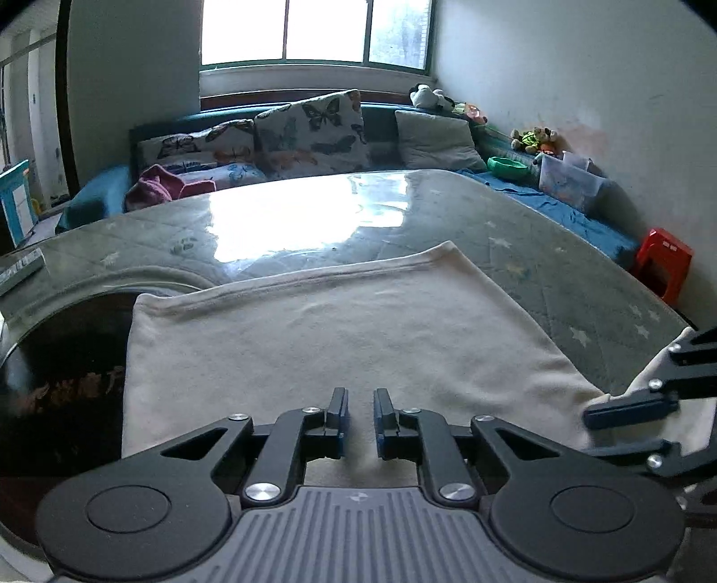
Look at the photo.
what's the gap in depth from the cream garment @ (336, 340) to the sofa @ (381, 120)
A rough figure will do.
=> about 1.53m
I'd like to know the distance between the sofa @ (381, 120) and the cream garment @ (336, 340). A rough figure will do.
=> about 1.93m
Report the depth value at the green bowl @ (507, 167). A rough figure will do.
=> about 1.71m
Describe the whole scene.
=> A black robot gripper faces a table with a cream cloth spread out on it, and part of another black gripper or arm shows at the right edge. Behind the table is a teal sofa with patterned and plain cushions under a bright window. Toys, a green bowl, a clear plastic bin and a red stool are on the right side of the room.
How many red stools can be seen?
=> Just one
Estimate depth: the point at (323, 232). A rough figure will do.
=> about 0.34m
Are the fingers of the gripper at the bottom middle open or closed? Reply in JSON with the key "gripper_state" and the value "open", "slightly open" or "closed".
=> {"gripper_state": "slightly open"}
